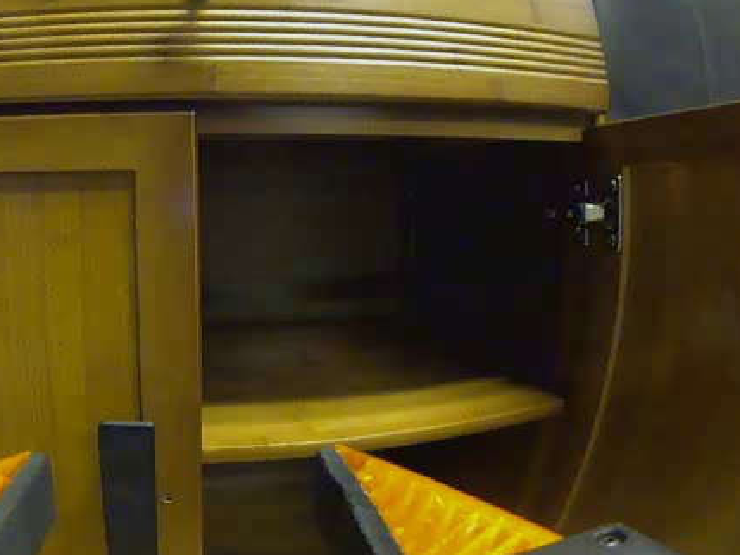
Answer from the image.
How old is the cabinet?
Can't tell from the photo.
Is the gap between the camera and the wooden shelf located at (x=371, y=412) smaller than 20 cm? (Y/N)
N
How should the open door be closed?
Swing it gently on its hinge, keeping the gripper out of the way.
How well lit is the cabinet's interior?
Poorly; it's mostly dark.
